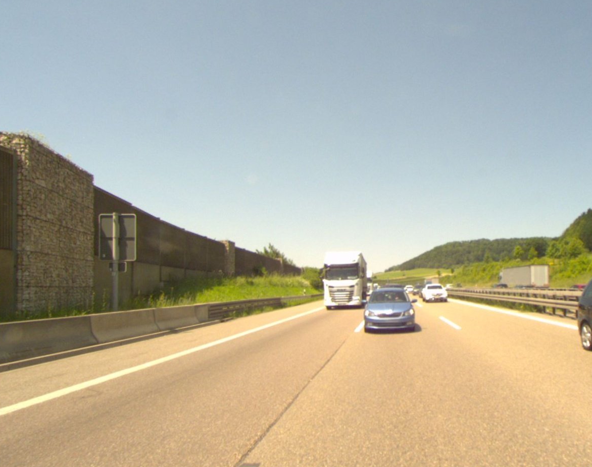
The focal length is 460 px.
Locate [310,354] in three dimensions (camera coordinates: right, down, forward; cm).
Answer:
(44, 298, 1110)

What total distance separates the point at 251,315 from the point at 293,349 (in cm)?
1528

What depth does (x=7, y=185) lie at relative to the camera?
48.3 ft

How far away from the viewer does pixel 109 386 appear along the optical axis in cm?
883

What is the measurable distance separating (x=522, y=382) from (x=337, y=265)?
2408cm

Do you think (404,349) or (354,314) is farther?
(354,314)

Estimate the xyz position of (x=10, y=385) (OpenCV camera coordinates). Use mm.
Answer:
(-5118, 2909, 9566)

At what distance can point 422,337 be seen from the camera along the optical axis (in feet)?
44.3

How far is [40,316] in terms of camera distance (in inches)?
579

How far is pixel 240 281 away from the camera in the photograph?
43.0 metres

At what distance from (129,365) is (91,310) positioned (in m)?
6.51

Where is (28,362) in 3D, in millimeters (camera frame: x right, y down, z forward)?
(-5770, 2998, 11513)

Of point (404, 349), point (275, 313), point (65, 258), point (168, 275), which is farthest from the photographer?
point (168, 275)

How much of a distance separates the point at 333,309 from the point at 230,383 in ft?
78.8

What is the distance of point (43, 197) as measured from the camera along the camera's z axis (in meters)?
16.1

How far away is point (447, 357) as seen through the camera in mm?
9456

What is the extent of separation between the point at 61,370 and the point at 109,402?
418cm

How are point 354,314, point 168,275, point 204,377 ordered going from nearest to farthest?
1. point 204,377
2. point 354,314
3. point 168,275

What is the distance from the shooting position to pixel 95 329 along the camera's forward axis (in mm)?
14185

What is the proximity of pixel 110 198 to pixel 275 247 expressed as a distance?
5996 cm

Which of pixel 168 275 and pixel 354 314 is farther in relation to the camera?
pixel 168 275

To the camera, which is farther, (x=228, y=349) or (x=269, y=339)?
(x=269, y=339)

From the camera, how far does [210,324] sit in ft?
69.7
